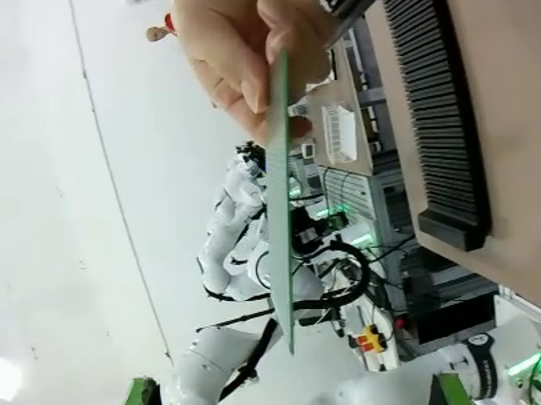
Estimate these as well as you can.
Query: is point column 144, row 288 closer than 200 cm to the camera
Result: nope
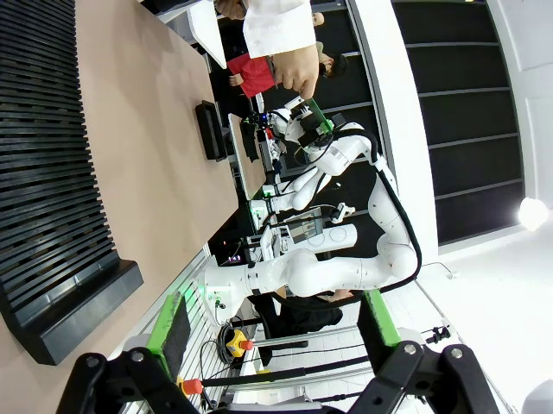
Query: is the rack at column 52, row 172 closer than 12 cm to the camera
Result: nope
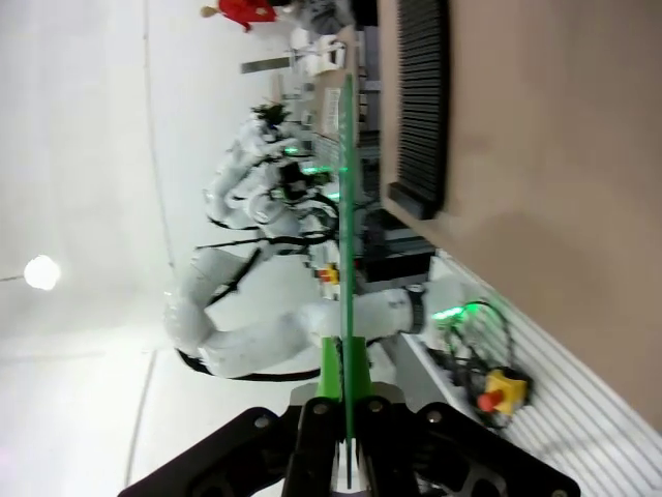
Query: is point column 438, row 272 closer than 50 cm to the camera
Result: nope
